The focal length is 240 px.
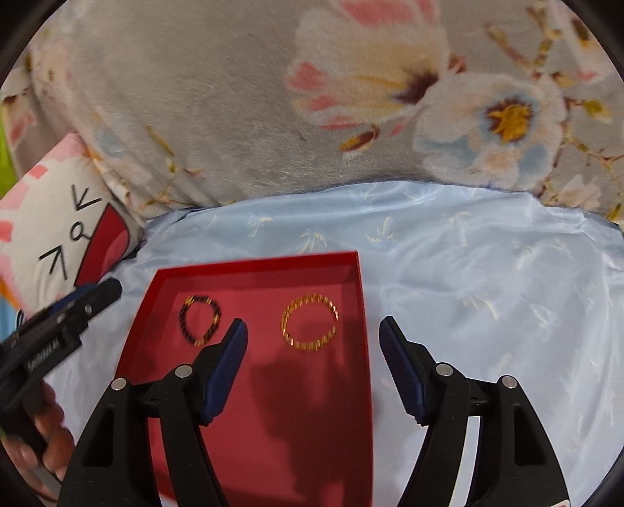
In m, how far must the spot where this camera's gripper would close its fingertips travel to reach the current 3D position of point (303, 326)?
0.107

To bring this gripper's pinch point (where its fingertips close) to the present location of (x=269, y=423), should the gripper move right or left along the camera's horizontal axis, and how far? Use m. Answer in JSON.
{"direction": "left", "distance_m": 0.039}

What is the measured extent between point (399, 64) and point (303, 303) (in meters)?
0.270

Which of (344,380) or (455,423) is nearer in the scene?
(455,423)

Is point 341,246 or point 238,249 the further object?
point 238,249

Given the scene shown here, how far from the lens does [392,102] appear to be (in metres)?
0.211

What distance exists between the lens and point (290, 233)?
300 mm

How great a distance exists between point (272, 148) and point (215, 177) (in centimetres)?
11.1

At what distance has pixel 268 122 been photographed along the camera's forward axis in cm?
25.8

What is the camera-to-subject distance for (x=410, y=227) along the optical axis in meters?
0.255

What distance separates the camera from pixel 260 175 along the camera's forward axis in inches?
13.27

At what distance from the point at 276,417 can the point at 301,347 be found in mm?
71

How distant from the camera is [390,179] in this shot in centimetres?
30.7

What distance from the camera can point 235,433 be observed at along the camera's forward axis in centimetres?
16.6

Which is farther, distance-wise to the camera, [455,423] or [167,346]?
[167,346]

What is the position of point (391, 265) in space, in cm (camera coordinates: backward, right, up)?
(-24.7, 8.2, -0.3)

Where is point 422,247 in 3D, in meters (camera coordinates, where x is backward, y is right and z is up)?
(-0.239, 0.117, 0.016)

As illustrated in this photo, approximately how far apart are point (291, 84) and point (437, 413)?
29.2 centimetres

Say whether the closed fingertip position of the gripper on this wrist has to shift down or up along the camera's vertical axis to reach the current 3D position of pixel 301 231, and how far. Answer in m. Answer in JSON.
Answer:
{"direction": "up", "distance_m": 0.075}

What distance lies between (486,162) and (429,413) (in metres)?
0.315

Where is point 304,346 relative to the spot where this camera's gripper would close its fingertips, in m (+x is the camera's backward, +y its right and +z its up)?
(-0.087, -0.010, -0.041)

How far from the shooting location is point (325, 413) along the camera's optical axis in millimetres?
172

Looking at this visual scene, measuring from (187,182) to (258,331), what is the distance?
28.6 cm

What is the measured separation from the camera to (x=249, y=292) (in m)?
0.270

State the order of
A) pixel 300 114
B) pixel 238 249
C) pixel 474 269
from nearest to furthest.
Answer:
pixel 474 269 < pixel 300 114 < pixel 238 249

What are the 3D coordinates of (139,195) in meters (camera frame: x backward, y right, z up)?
(-0.399, -0.368, 0.141)

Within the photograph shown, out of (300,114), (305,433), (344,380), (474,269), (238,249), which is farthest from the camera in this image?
(238,249)
